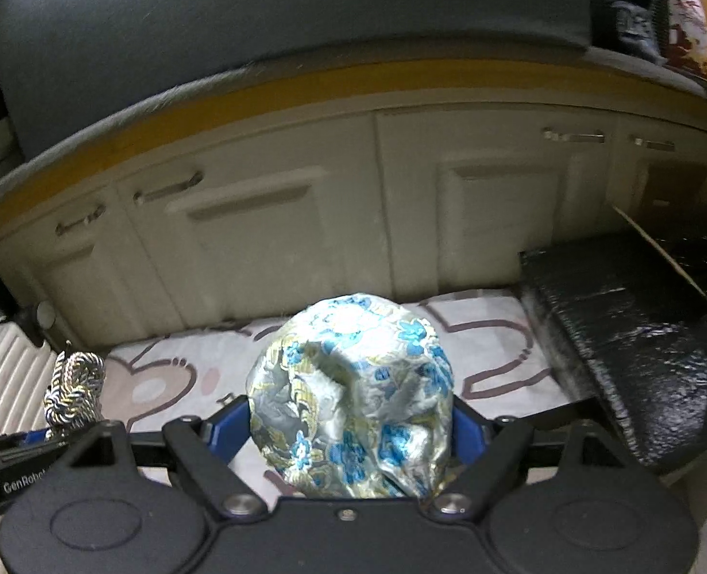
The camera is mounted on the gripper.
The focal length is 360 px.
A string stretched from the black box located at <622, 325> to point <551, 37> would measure 34.5 cm.
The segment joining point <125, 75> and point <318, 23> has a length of 21.5 cm.
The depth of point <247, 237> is 47.8 cm.
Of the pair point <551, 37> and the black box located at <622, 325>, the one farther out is the black box located at <622, 325>.
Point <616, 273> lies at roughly 40.8 cm from the camera.
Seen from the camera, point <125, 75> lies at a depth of 28.3 cm.
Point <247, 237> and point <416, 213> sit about 23.0 cm from each other.
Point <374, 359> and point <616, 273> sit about 46.8 cm from each other.
